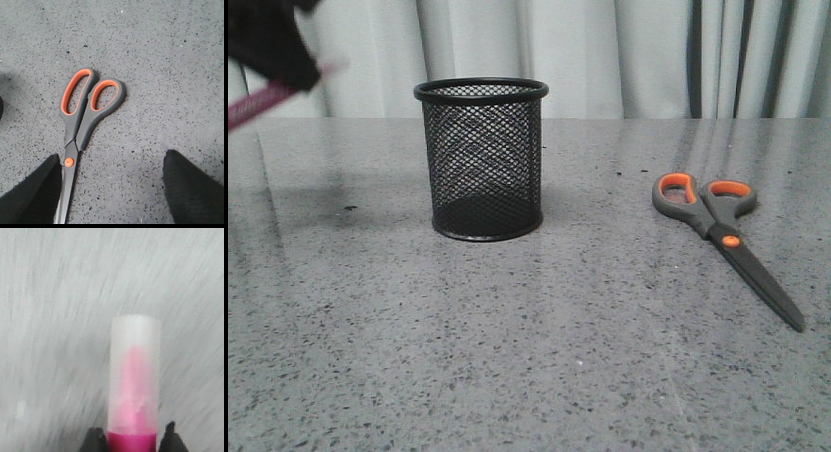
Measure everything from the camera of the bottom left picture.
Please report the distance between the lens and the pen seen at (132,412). 10.6 cm
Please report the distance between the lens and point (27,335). 24.2 cm
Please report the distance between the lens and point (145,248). 26.0 cm
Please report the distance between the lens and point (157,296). 24.8 cm
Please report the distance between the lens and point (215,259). 25.5 cm
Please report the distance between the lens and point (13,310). 24.8 cm
